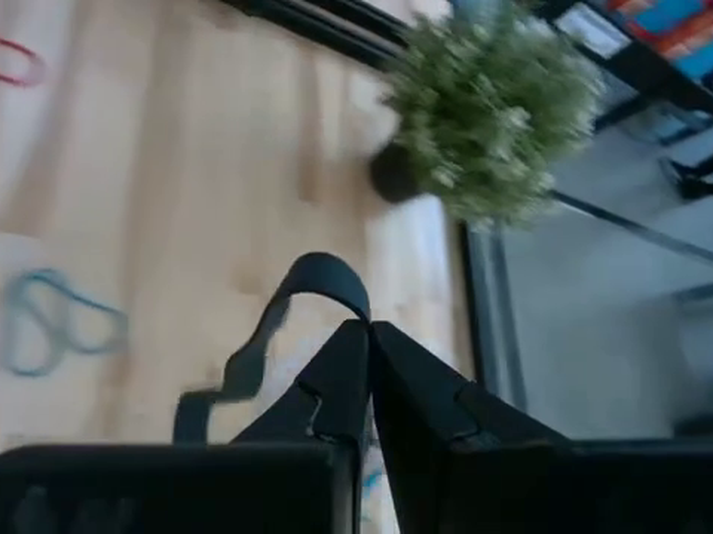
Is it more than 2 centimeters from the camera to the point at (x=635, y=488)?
yes
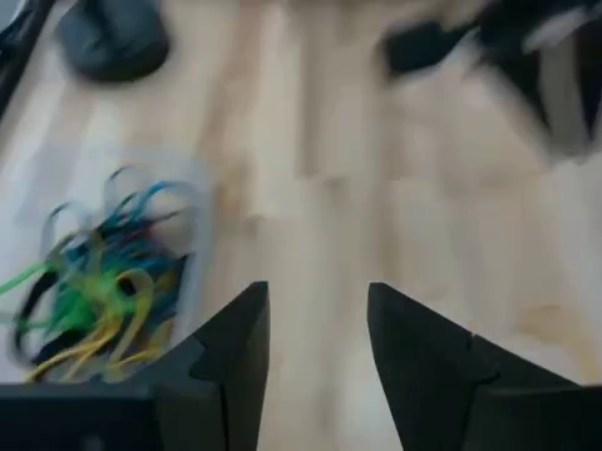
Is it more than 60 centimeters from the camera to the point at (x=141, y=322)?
no
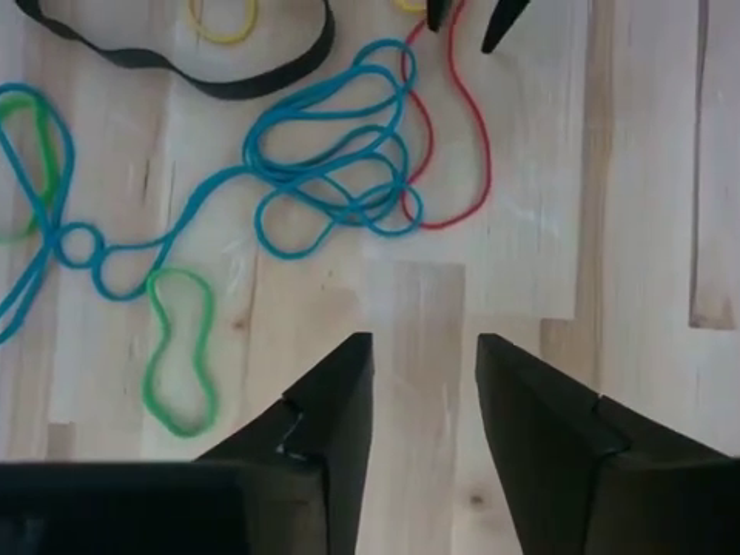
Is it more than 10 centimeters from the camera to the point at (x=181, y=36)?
yes
